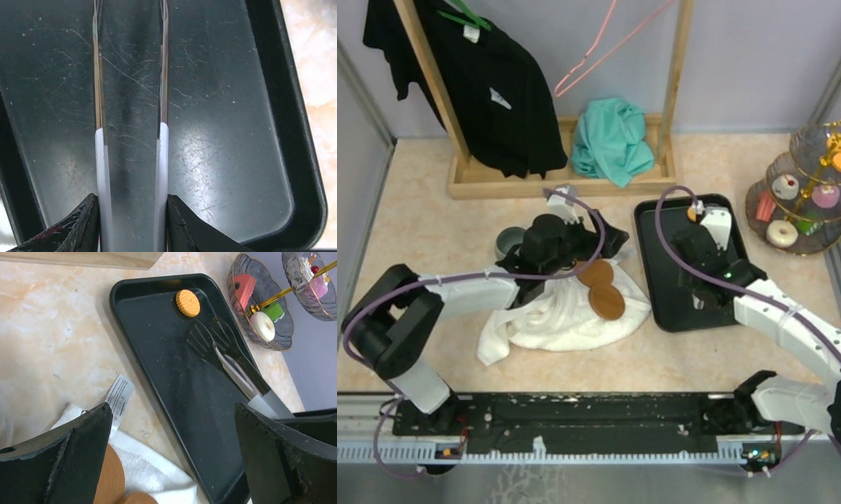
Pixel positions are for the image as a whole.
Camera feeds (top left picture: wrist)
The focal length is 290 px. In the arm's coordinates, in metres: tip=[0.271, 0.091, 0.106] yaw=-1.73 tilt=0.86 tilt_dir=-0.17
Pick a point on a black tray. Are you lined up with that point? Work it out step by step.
Black tray: pixel (234, 99)
Going straight down, the gripper lands at: (135, 183)
Gap right in the image ≈ 0.082 m
Gap up in the image ≈ 0.072 m
Image right, in the arm's axes = (cos(yaw), sin(yaw)) = (cos(-1.73), sin(-1.73)) = (-0.159, -0.987)
Image up, in the arm's axes = (-sin(yaw), cos(yaw)) = (0.987, -0.159)
Move = gap right × image right + gap up × image up = 0.082 × (-0.159, -0.987) + 0.072 × (0.987, -0.159) = (0.058, -0.092) m
Target = tip + move = (0.271, 0.091) + (0.058, -0.092) = (0.329, -0.001) m
Distance to move = √(0.058² + (-0.092)²) = 0.109 m
Lined up (within 0.02 m)? 0.109 ≥ 0.02, so no
